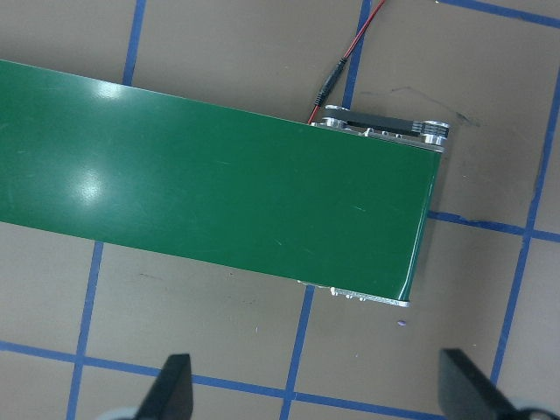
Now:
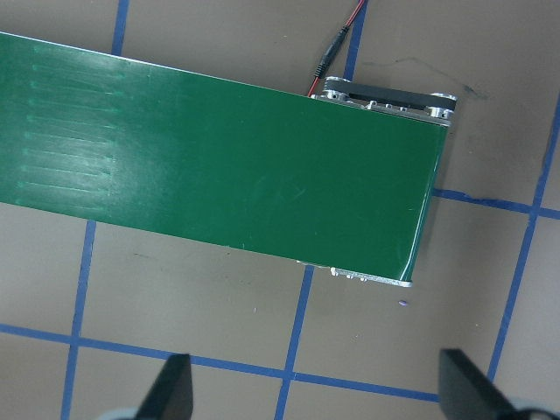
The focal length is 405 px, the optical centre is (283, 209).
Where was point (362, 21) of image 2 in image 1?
[359, 53]
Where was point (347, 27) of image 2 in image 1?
[345, 59]
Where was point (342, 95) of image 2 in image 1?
[341, 123]
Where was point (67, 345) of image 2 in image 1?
[72, 364]
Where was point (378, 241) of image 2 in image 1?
[376, 262]
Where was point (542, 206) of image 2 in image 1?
[534, 228]
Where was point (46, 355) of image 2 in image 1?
[51, 374]
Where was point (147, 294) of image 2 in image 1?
[151, 313]
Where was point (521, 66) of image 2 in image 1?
[511, 95]
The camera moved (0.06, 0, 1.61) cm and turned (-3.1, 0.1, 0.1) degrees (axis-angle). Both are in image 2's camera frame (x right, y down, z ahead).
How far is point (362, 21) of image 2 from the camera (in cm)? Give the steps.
Match in image 1: (359, 53)
Lens distortion: small
With the camera's turn undone = (359, 53) rotated by (3.1, -0.1, -0.1) degrees = (360, 27)
Parallax in y = 27 − 21 = 6 px, too small to triangulate
Depth by eye ≈ 42.3 cm
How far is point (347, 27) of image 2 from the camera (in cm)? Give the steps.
Match in image 1: (345, 59)
Lens distortion: small
With the camera's turn undone = (345, 59) rotated by (3.1, -0.1, -0.1) degrees = (345, 33)
Parallax in y = 33 − 27 = 6 px, too small to triangulate
Depth by eye ≈ 42.0 cm
